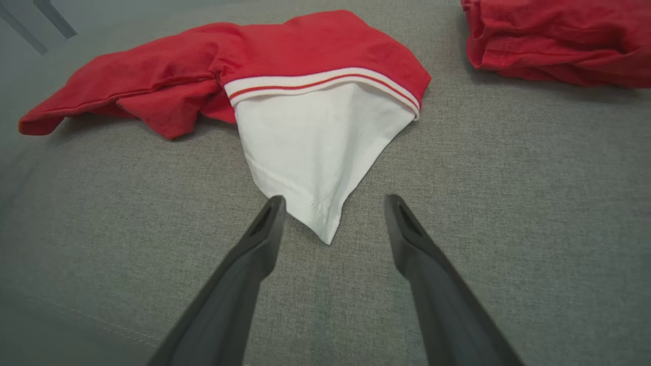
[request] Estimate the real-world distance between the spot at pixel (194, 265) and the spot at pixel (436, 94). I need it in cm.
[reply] 22.4 centimeters
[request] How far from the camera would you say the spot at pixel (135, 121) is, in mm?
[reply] 239 millimeters
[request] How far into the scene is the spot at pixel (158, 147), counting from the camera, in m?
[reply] 0.217 meters
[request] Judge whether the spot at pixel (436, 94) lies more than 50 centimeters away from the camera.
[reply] No
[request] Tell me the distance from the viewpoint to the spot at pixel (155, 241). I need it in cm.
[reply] 18.0 centimeters
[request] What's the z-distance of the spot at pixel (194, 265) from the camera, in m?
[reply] 0.169 meters
